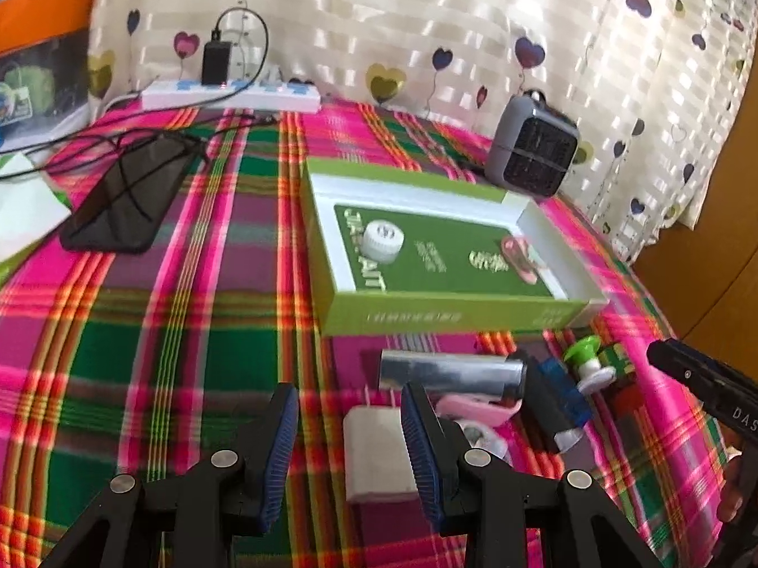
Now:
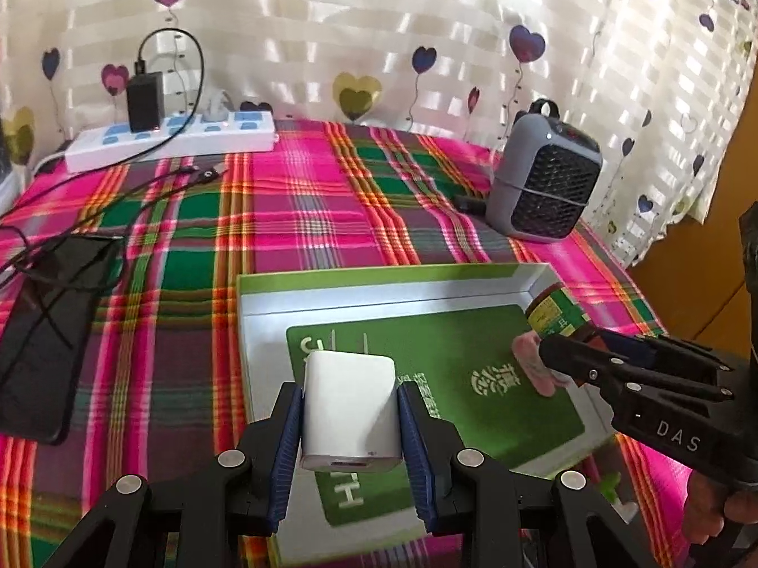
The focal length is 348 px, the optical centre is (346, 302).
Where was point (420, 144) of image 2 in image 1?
[435, 128]
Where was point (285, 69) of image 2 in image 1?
[330, 55]
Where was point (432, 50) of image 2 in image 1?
[449, 52]
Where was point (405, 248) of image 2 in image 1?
hidden
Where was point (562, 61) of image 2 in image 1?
[558, 68]
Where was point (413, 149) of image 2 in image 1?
[429, 130]
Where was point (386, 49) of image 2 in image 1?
[412, 47]
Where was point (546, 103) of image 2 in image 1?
[536, 92]
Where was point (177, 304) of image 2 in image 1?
[251, 182]
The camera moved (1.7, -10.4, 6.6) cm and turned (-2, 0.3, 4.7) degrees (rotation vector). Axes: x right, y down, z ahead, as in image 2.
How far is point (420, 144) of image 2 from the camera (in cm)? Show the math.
Match in image 1: (435, 128)
Lens distortion: too large to triangulate
Depth by eye ≈ 45.6 cm
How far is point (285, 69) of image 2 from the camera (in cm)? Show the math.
Match in image 1: (330, 55)
Lens distortion: too large to triangulate
Depth by eye ≈ 37.3 cm
